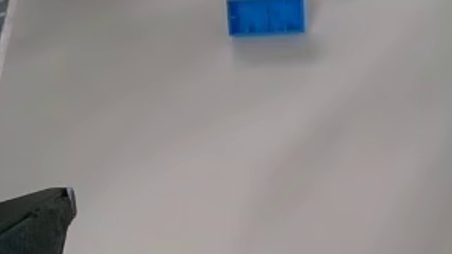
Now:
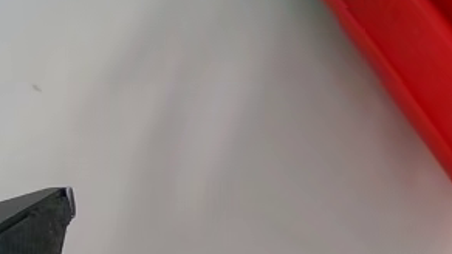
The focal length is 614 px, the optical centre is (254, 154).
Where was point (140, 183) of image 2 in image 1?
out of view
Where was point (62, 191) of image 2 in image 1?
on the gripper
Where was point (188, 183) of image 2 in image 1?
out of view
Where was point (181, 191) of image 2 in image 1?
out of view
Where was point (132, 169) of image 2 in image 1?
out of view
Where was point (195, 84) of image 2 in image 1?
out of view
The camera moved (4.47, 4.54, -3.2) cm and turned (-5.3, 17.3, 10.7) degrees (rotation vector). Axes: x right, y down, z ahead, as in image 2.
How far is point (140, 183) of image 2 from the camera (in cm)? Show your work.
Same point in image 1: out of view, so can't triangulate
Depth: about 21.5 cm
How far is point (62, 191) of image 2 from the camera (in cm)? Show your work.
Same point in image 1: it moves with the camera, so can't triangulate
Depth: about 9.4 cm
